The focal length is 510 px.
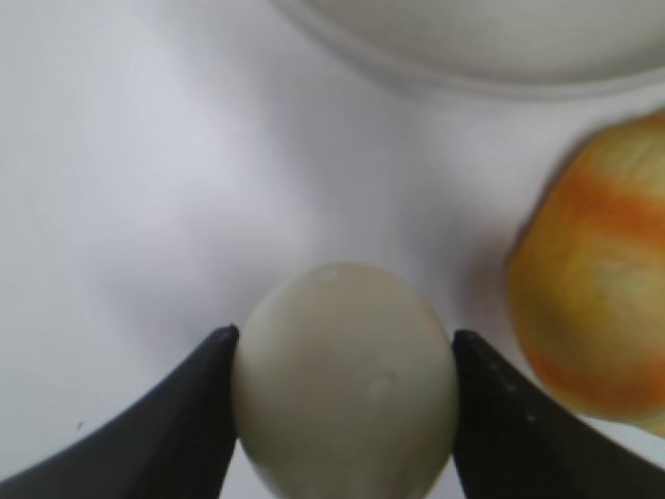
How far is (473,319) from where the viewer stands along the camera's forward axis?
0.573 ft

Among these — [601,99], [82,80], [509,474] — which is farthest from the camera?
[601,99]

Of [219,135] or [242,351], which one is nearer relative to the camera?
[242,351]

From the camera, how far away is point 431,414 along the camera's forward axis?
95 millimetres

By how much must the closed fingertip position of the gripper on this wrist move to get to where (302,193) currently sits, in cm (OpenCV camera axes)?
(-1.2, -4.5, 3.4)

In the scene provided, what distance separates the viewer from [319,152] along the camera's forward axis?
15.1 centimetres

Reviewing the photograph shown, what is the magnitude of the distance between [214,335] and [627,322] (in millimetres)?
109

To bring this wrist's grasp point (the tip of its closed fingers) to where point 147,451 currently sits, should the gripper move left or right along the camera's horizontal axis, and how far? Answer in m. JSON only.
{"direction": "left", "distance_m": 0.028}

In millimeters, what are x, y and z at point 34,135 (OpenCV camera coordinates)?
(-82, -27, 140)

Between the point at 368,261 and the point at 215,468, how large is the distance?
0.270ft

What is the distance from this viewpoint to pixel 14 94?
13.6 centimetres

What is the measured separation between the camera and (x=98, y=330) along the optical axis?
15.9 centimetres

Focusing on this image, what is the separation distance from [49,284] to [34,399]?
0.040 meters

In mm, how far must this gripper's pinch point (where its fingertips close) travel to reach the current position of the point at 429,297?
59

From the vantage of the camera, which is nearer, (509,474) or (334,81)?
(509,474)

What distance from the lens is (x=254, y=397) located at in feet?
0.319

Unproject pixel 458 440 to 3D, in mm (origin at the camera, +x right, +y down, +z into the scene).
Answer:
(26, 44, 109)

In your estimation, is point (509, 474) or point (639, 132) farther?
point (639, 132)

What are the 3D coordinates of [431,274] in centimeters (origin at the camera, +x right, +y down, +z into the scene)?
(3.2, 1.3, 16.7)

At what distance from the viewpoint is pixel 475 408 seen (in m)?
0.100

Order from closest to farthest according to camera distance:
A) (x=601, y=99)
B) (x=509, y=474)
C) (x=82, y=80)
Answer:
1. (x=509, y=474)
2. (x=82, y=80)
3. (x=601, y=99)

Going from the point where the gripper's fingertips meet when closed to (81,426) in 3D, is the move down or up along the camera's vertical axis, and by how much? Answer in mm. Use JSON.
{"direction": "down", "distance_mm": 30}

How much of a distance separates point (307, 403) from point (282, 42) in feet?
0.316

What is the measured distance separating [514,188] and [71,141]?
0.432 feet

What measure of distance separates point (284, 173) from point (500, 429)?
0.304 ft

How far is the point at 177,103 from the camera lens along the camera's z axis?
0.465ft

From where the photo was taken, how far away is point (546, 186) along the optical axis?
164 millimetres
